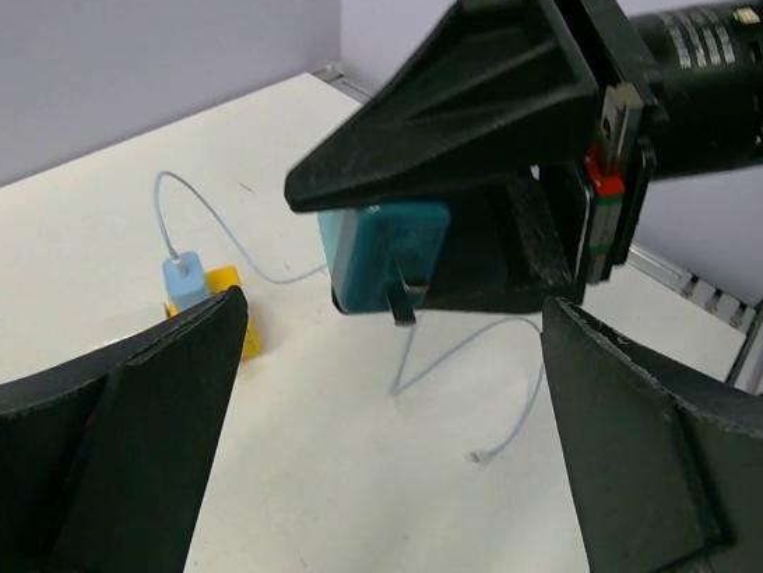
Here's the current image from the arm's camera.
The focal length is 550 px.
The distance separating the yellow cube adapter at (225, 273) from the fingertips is 35 centimeters.
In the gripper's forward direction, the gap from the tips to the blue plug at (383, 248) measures 1 centimeter.
